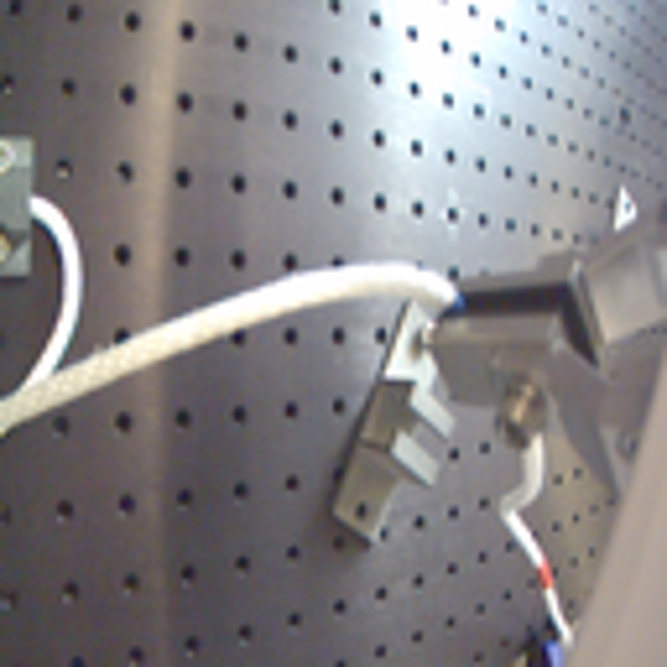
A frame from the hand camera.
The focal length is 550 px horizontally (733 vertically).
(1) i need the depth for the spot at (190, 554)
Measure in centimeters. Just the number.
Solution: 21.4
(2) What's the depth of the spot at (257, 247) in this frame, in centimeters? Just the number.
Solution: 23.2
(3) What's the distance to the small metal fixture at (393, 450) from the camera position, in centimeters? Just the number.
Solution: 23.5
(4) Say the depth of the spot at (445, 403). Measure in centimeters. Just the number.
Solution: 28.9
